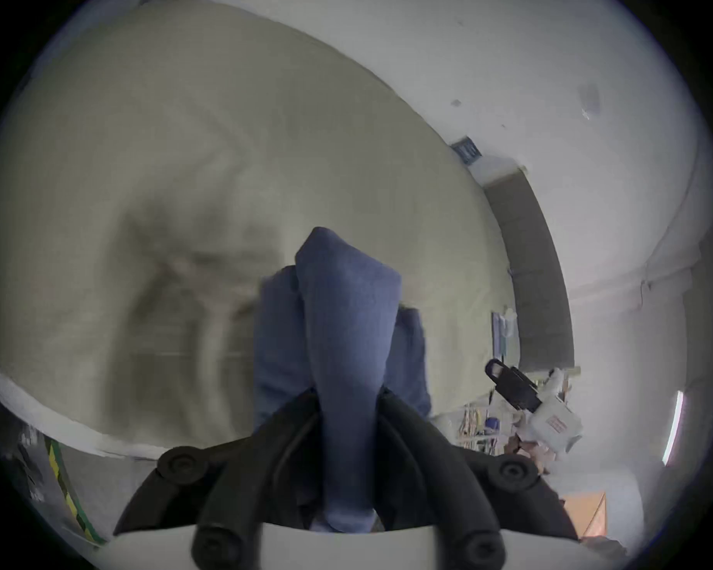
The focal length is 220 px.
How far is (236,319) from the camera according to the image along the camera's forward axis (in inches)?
7.36

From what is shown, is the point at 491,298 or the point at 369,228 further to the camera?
the point at 491,298

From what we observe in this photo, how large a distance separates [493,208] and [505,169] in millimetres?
312

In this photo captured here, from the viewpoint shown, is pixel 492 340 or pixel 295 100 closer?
pixel 295 100

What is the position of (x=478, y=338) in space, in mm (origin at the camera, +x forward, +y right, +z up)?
(564, 354, -154)

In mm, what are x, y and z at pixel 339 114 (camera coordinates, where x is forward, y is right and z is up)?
(368, -33, 355)

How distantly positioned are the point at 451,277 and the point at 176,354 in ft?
1.769

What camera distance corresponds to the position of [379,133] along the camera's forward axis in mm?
452

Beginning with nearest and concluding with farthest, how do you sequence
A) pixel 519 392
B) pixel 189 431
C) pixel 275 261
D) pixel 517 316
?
pixel 189 431, pixel 275 261, pixel 519 392, pixel 517 316

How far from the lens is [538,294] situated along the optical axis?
80.1 cm

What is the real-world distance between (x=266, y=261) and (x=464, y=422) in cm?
203.8

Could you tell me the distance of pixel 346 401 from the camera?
0.278 feet

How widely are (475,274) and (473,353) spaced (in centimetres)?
25.1

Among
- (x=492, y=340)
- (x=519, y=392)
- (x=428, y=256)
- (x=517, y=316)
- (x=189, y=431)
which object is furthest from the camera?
(x=517, y=316)

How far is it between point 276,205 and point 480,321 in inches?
24.73

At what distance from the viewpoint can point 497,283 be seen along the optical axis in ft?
2.601

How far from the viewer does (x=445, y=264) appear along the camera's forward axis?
0.496 meters

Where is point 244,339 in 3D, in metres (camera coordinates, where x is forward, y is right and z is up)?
(0.188, -0.107, -0.052)

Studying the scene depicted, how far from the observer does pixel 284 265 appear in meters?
0.230

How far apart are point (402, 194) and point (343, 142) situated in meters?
0.163

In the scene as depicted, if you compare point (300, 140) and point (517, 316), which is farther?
point (517, 316)

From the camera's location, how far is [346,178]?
1.077 feet

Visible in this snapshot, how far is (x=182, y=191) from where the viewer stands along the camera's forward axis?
0.165 metres
